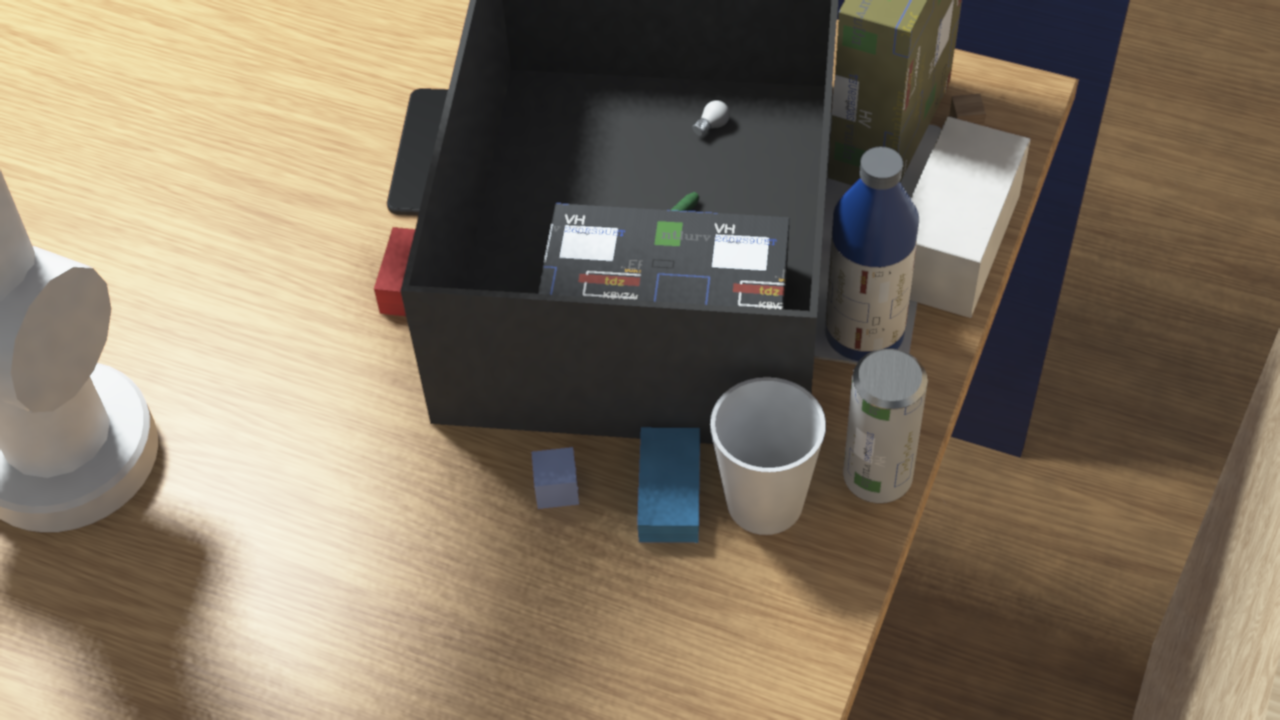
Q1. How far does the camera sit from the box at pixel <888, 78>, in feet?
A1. 4.8 ft

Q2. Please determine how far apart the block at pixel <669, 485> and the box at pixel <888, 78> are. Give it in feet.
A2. 1.2 ft

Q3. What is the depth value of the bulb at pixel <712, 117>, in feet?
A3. 5.3 ft

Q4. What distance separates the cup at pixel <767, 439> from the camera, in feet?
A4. 4.6 ft

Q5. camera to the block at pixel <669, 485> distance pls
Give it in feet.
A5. 4.6 ft

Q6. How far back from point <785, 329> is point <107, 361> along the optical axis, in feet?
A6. 0.7 ft

